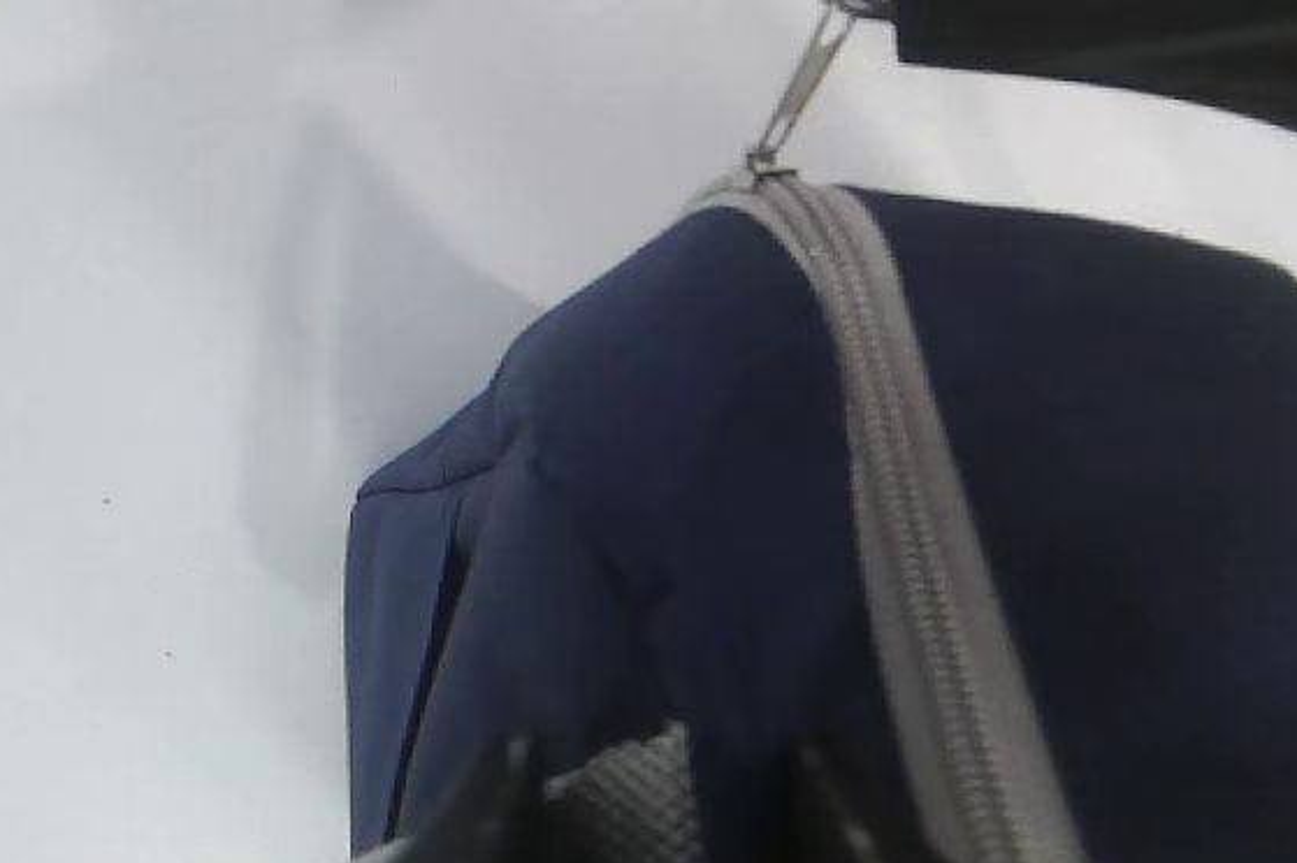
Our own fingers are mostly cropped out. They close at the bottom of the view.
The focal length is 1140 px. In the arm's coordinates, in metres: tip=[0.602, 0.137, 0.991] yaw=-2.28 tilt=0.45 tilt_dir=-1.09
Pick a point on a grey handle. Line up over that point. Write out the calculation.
Grey handle: pixel (629, 861)
Spot straight below the gripper: (667, 856)
Offset right in the picture: about -0.007 m
Offset up in the picture: about 0.004 m
Picture right, in the arm's axes = (cos(yaw), sin(yaw)) = (cos(-2.28), sin(-2.28)) = (-0.651, -0.759)
Picture up, in the arm's axes = (-sin(yaw), cos(yaw)) = (0.759, -0.651)
Move = offset right * picture right + offset up * picture up = -0.007 * (-0.651, -0.759) + 0.004 * (0.759, -0.651) = (0.008, 0.003) m
Goal = tip + move = (0.602, 0.137) + (0.008, 0.003) = (0.610, 0.140) m
Length of the move = sqrt(0.008^2 + 0.003^2) = 0.009 m
Lined up already (within 0.02 m)? 0.009 < 0.02, so yes
